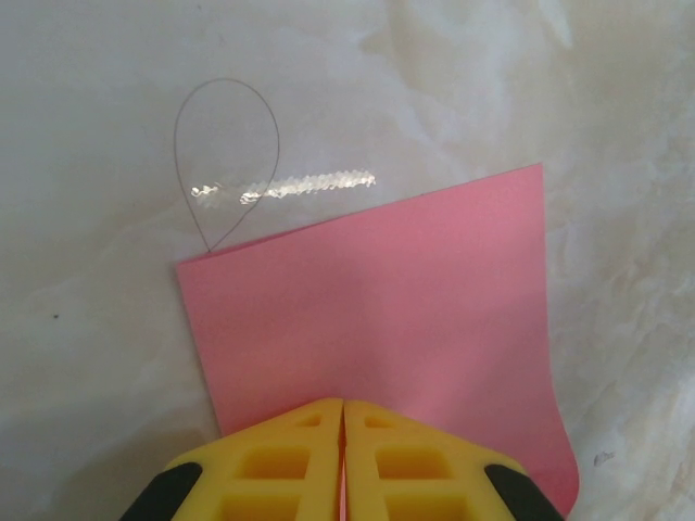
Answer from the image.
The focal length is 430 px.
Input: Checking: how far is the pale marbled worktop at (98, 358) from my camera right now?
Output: 6.8 cm
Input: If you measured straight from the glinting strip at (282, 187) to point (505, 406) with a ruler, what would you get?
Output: 9.0 cm
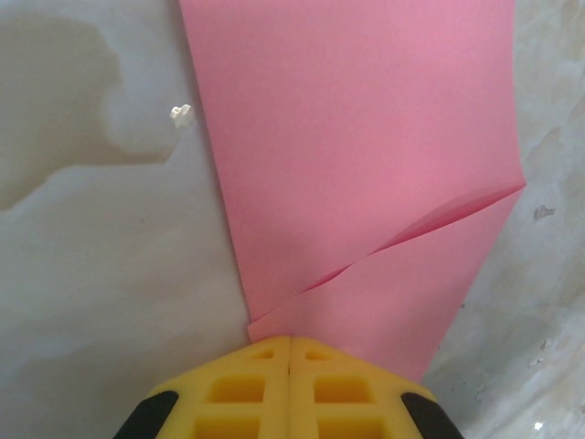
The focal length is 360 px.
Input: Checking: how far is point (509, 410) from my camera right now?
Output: 16.5 cm
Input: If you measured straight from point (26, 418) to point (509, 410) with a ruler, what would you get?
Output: 18.8 cm
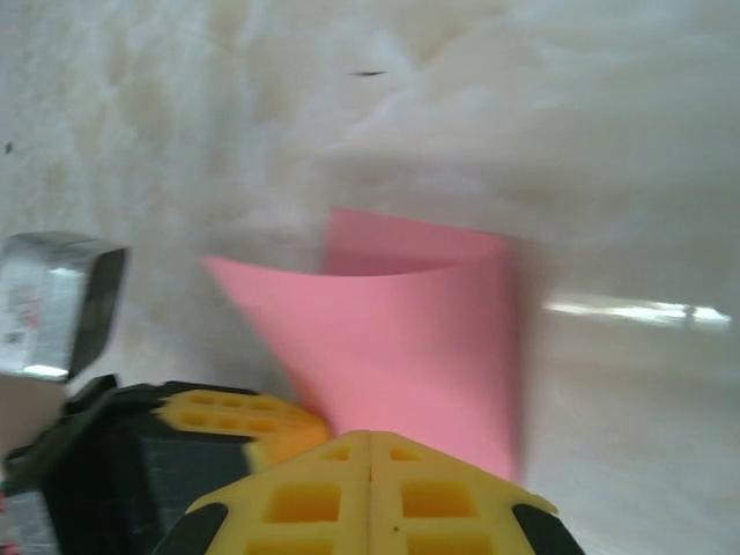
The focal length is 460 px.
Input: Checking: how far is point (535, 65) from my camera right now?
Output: 12.8 cm
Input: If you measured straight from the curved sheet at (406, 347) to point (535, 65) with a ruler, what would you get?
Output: 9.3 cm
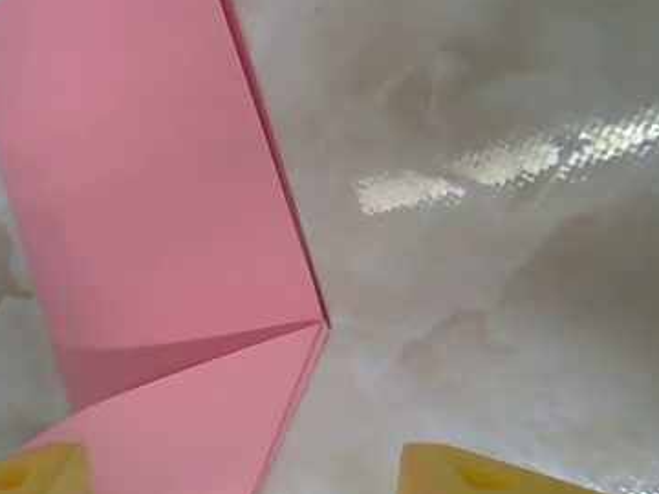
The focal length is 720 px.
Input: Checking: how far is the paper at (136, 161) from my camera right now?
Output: 16.4 cm
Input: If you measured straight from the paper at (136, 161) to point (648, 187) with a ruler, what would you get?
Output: 10.7 cm
